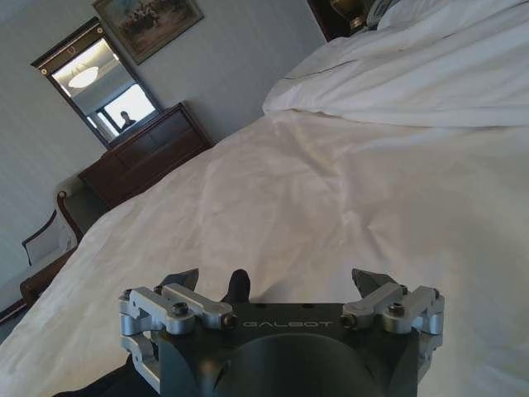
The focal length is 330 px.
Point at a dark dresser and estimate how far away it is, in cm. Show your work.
Location: (173, 138)
Edges: (94, 191), (197, 123)
Size in pixels = sqrt((197 - 94)^2 + (191 - 123)^2) = 123 px
Physical size: about 115.1 cm
Distance from the camera = focal length * physical size / size in pixels = 330 * 115.1 / 123 = 308.8 cm
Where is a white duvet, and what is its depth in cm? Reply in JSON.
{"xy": [306, 198], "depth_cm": 53.2}
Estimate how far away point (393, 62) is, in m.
0.56
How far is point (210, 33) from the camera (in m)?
3.14
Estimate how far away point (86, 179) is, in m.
2.96
